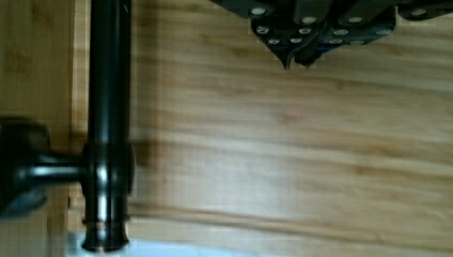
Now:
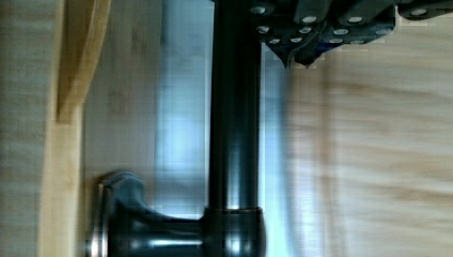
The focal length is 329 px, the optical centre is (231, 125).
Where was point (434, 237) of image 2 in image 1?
hidden
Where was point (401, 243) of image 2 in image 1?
hidden
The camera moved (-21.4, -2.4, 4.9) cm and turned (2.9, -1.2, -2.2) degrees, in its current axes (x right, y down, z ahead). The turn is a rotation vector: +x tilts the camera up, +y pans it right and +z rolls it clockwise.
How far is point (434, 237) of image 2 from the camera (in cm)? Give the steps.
Match in image 1: hidden, so can't triangulate
Depth by eye ≈ 19.7 cm
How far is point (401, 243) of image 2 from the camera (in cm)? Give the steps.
Match in image 1: hidden, so can't triangulate
Depth by eye ≈ 19.9 cm
